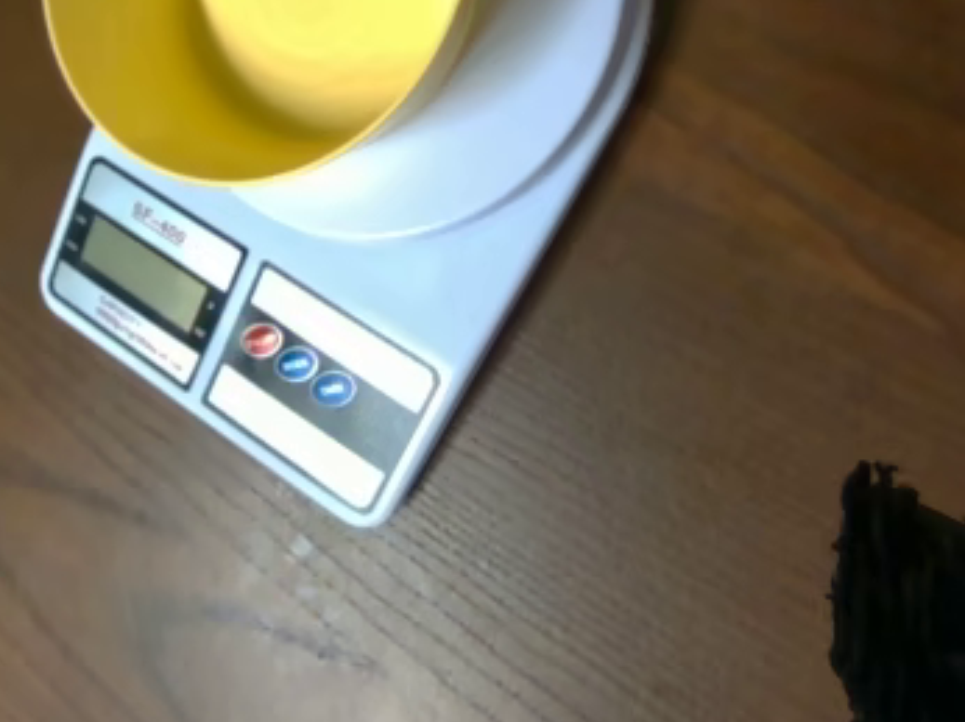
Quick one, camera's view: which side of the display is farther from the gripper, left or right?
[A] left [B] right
[A] left
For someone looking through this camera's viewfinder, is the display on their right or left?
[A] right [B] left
[B] left
